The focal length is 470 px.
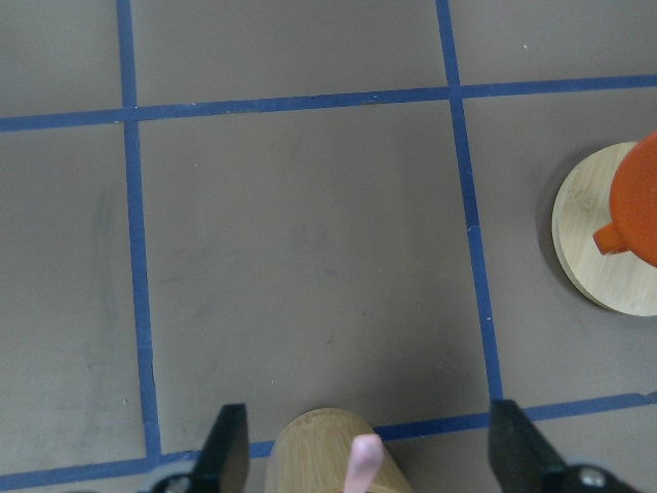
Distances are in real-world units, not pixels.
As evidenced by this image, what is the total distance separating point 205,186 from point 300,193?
0.218 feet

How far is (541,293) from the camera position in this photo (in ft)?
1.137

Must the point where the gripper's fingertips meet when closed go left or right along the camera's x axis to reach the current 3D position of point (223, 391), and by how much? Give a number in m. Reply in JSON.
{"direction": "left", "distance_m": 0.086}

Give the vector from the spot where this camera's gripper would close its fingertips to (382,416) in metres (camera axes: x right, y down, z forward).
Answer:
(0.022, 0.060, 0.169)

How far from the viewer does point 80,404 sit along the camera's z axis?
0.314 m

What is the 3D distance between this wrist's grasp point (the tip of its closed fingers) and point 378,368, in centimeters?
17.5

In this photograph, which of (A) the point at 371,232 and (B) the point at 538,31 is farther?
(B) the point at 538,31

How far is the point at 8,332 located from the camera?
0.315 metres

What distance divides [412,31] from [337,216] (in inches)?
6.03

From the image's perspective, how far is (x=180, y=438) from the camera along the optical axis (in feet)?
1.039

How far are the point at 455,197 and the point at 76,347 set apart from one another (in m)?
0.283

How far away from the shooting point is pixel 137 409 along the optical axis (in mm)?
316

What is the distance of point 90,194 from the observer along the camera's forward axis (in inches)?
12.91

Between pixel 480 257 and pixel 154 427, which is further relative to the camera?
pixel 480 257

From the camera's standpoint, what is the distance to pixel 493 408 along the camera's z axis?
0.146 metres

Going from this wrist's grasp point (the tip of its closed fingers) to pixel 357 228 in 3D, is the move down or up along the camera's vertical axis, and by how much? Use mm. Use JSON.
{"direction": "up", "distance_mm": 71}

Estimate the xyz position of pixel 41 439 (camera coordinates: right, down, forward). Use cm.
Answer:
(-19.3, 12.9, 31.0)

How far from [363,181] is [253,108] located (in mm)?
96

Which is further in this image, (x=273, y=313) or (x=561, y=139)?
(x=561, y=139)

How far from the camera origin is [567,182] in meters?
0.346

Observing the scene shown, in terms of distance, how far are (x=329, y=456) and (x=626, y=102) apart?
0.341 metres

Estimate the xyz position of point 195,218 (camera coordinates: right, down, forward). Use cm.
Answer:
(-9.7, -1.8, 33.2)

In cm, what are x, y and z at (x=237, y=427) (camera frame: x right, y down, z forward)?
(-2.7, 5.2, 13.3)

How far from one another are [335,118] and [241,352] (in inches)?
7.07

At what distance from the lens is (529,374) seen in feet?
1.115
